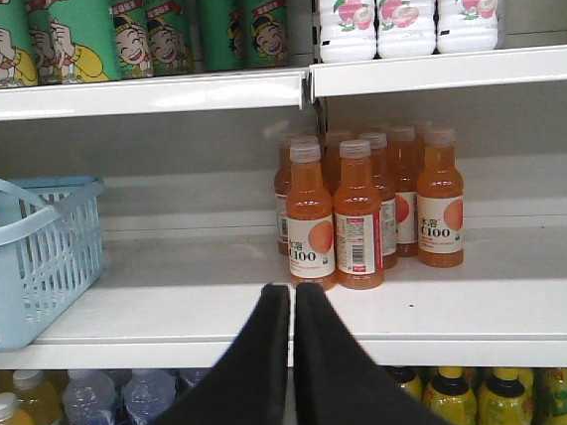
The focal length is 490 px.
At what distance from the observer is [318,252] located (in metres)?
0.64

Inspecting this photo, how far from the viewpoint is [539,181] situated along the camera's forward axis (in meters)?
0.81

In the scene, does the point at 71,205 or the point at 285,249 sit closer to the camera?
the point at 71,205

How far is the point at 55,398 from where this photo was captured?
29.65 inches

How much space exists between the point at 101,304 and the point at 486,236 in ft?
1.94

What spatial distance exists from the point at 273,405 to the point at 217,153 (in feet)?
2.65

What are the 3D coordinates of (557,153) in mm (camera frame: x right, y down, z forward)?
(442, -96, 791)

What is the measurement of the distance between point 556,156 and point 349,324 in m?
0.48

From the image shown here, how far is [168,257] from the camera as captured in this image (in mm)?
815

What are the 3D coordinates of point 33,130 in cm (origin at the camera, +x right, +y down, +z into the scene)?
(-44.7, -14.7, 88.6)

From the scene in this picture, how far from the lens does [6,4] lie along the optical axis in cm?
50.6

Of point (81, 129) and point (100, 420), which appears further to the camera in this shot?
point (81, 129)

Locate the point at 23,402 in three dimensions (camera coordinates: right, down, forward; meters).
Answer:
(-0.360, 0.263, 0.698)

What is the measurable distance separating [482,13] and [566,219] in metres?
0.46

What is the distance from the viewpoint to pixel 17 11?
51.7 centimetres

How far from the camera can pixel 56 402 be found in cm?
75.5

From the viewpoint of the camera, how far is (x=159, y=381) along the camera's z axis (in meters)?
0.70

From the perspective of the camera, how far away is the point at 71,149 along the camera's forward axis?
889 mm

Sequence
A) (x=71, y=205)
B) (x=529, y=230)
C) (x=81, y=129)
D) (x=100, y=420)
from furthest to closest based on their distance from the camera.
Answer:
(x=81, y=129)
(x=529, y=230)
(x=100, y=420)
(x=71, y=205)

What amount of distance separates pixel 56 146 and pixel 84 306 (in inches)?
14.03

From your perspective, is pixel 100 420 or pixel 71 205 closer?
pixel 71 205

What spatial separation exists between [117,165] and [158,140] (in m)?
0.09

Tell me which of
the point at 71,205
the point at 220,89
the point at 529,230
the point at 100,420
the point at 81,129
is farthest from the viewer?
the point at 81,129
